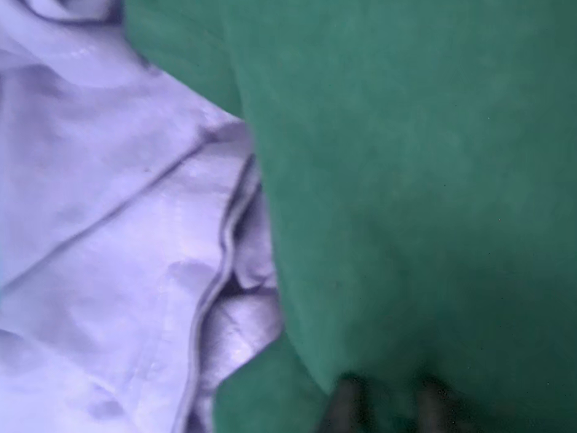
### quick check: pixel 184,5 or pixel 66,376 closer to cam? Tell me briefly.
The closer one is pixel 184,5.

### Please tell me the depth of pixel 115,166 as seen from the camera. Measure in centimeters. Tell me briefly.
Roughly 15.3 cm from the viewpoint.

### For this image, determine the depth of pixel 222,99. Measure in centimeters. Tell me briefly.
The camera is 12.5 cm from pixel 222,99.

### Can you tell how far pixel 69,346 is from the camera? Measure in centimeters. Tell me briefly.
Approximately 16.0 cm.

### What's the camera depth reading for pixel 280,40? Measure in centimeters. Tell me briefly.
Maybe 9.2 cm.

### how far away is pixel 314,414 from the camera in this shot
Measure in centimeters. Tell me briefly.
Maybe 10.3 cm.

